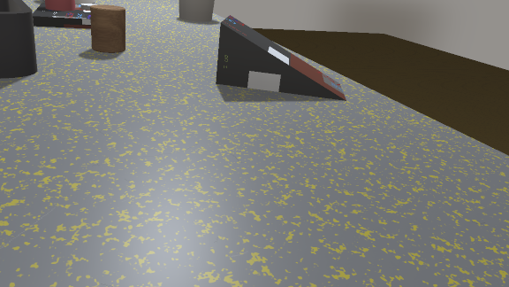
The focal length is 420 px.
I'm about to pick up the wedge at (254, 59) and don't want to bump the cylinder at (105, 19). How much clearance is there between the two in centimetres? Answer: roughly 11 centimeters
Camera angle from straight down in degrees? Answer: roughly 66°
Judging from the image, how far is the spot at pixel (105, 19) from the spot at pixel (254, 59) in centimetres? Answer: roughly 17 centimeters
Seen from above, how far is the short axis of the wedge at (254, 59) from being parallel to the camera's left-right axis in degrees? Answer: roughly 88°
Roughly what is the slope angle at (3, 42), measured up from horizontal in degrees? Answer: roughly 90°
